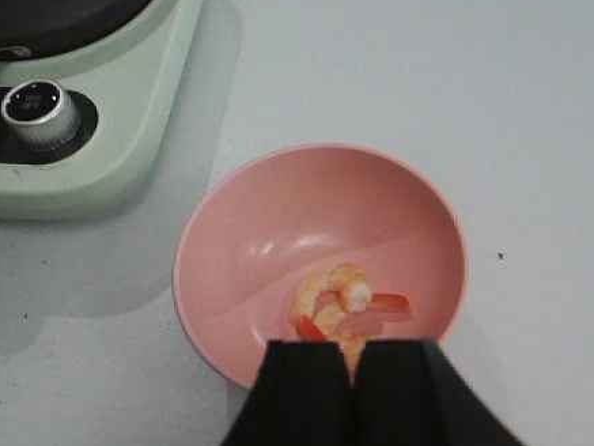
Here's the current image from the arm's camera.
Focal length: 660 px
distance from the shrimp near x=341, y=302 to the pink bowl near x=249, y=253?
2.1 inches
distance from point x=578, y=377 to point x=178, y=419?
7.6 inches
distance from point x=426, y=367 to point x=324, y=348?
0.6 inches
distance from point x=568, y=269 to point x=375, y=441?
11.4 inches
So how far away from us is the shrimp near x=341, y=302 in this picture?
13.1 inches
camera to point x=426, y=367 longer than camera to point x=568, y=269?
No
